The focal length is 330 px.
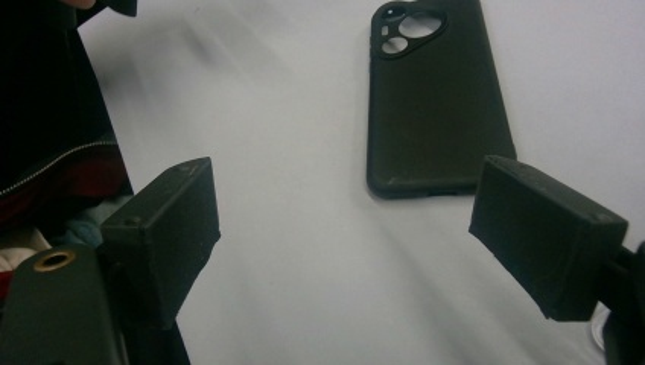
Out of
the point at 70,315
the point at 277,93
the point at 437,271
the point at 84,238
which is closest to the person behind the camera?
the point at 70,315

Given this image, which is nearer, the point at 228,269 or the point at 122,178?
the point at 228,269

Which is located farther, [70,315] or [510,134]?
[510,134]

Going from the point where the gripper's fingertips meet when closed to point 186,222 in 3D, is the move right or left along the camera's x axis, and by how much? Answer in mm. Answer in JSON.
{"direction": "left", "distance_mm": 42}

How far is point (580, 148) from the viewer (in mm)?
167

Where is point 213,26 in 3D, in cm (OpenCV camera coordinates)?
(-11.1, -16.0, 33.8)

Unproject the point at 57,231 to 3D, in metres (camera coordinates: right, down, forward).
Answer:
(-0.234, 0.044, 0.290)

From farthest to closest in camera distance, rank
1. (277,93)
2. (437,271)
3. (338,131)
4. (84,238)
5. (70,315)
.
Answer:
(84,238), (277,93), (338,131), (437,271), (70,315)

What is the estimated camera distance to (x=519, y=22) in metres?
0.222

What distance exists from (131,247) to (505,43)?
24.3 centimetres

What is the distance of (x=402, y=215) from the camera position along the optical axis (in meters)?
0.177

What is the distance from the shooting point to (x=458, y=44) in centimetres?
21.3

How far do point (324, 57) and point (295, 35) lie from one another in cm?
4.6

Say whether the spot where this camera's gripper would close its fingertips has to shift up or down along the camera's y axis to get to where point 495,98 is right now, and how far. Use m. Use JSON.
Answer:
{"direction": "up", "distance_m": 0.054}

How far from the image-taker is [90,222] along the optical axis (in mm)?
291

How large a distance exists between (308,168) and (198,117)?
0.384ft

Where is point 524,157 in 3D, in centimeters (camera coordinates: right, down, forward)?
(10.7, -1.3, 17.4)

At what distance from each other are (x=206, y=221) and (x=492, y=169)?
0.263ft

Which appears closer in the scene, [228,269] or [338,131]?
[228,269]

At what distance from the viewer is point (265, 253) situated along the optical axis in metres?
0.190

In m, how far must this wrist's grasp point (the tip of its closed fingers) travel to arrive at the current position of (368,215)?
0.074

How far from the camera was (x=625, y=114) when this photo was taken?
0.556 feet

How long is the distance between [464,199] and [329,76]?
13.6cm

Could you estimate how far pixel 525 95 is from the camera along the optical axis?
192 millimetres

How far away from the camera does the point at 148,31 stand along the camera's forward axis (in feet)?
1.236

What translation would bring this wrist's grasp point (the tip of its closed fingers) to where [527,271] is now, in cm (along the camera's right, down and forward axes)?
(4.2, 1.6, -3.1)

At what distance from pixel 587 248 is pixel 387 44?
0.654ft
